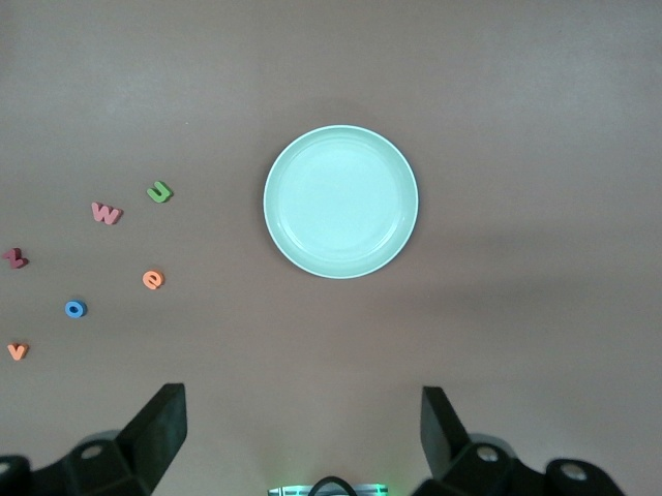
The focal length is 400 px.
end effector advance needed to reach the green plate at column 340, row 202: 15.0 inches.
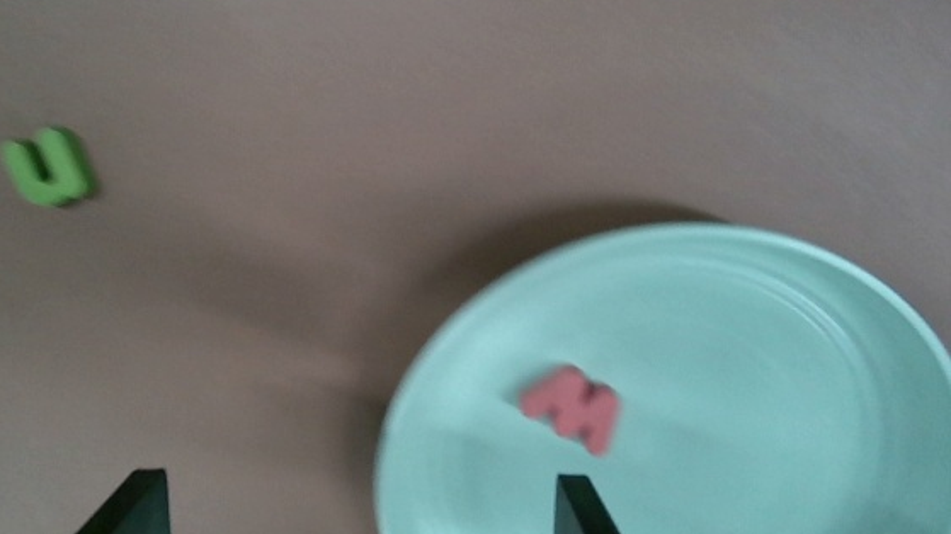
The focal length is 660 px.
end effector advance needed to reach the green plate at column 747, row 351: 2.6 inches.
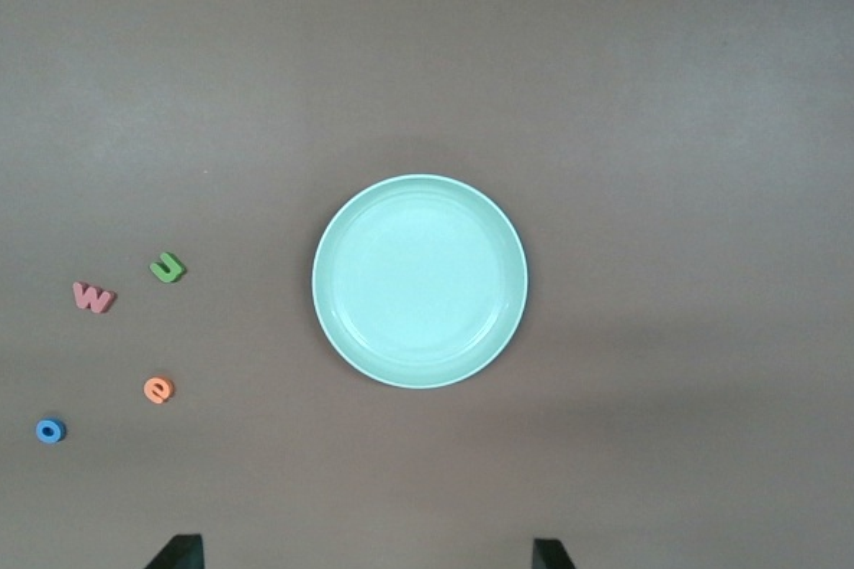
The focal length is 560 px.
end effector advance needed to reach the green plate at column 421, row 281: 15.0 inches.
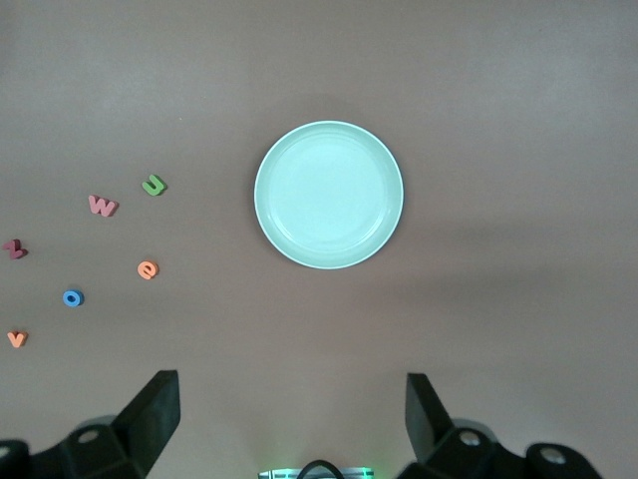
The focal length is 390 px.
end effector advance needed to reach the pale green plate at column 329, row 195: 15.0 inches.
